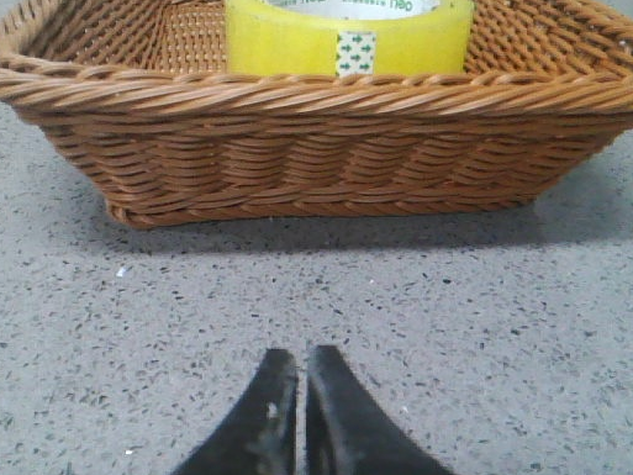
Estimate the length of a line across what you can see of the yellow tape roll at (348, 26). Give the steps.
Physical span: about 10.5 cm
Edges: (225, 26), (470, 26)
Span in pixels = 470 - 225 = 245 px
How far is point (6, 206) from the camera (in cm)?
24.6
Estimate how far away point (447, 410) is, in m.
0.169
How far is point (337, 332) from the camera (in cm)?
19.3
